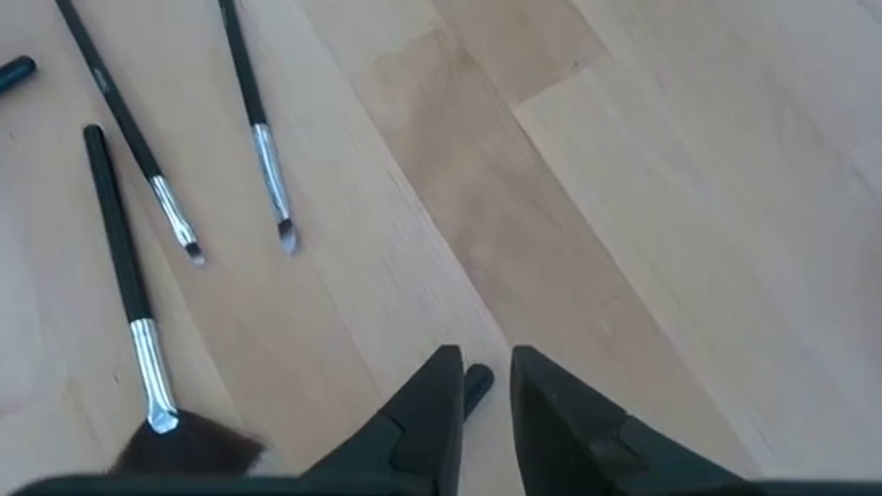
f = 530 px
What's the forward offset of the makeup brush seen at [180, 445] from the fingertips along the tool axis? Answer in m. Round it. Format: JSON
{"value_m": 0.05}
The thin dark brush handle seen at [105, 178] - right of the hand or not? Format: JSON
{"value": false}
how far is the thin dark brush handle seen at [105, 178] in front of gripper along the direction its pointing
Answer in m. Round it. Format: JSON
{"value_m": 0.11}
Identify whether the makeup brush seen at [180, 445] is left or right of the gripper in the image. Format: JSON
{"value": "left"}
